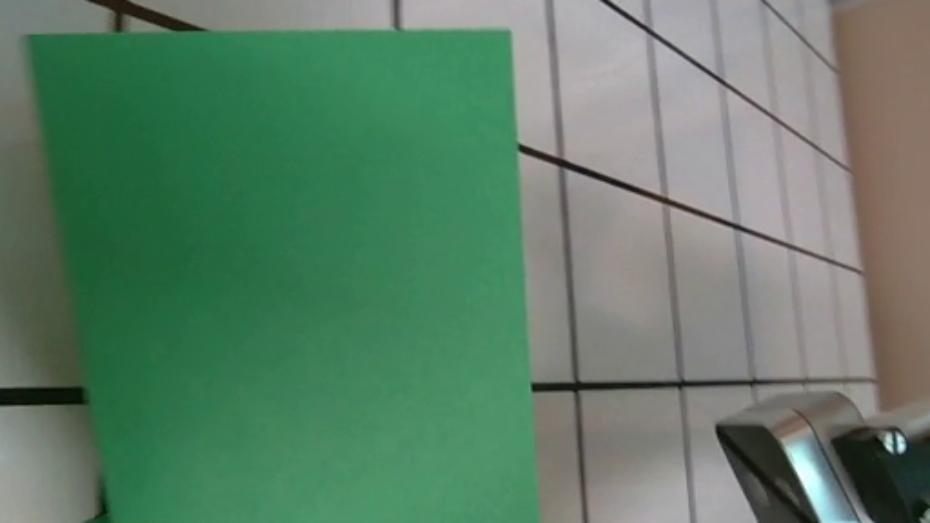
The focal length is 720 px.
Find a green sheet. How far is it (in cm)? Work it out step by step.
Pixel: (289, 224)
Edges: (90, 397), (527, 366)
Size in pixels = sqrt((527 - 90)^2 + (397 - 366)^2) = 438 px
True size ≈ 9.0 cm
Depth = focal length * true size / size in pixels = 720 * 9.0 / 438 = 14.8 cm
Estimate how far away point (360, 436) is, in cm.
15.0
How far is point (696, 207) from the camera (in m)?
0.423
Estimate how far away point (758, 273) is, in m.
0.481
